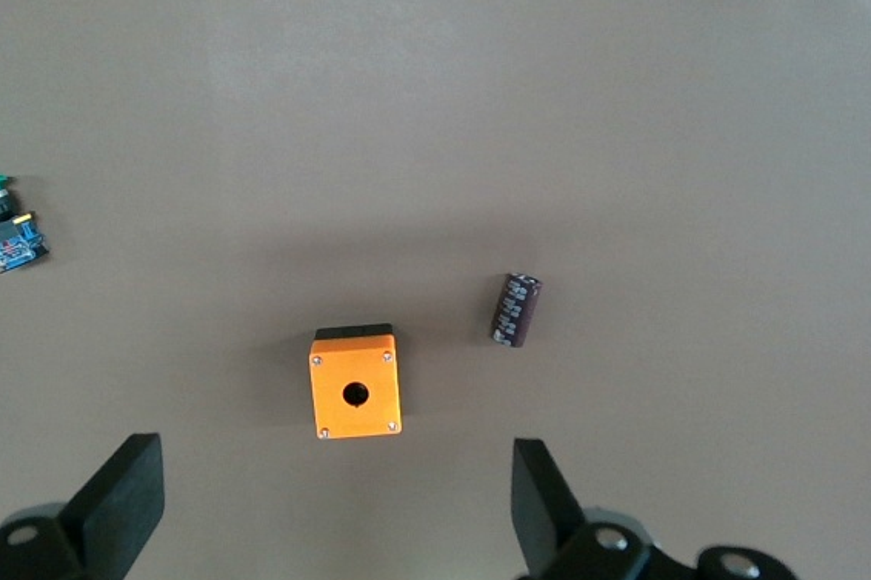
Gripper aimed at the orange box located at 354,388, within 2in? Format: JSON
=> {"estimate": false}
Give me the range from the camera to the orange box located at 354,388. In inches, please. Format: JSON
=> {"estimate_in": 20.3}
